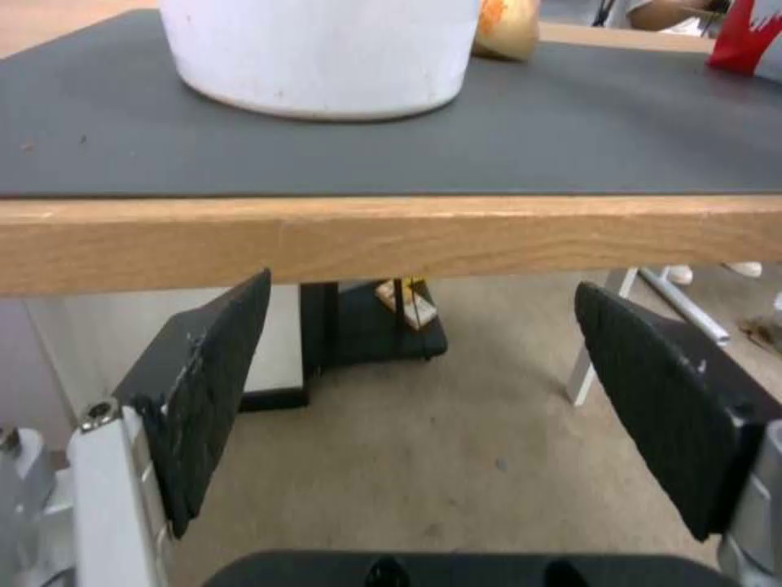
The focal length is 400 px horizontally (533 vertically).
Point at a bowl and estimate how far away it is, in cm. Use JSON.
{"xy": [327, 57], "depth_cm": 19.3}
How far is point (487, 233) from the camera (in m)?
0.17
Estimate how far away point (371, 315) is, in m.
1.32
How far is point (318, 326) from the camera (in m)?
1.25
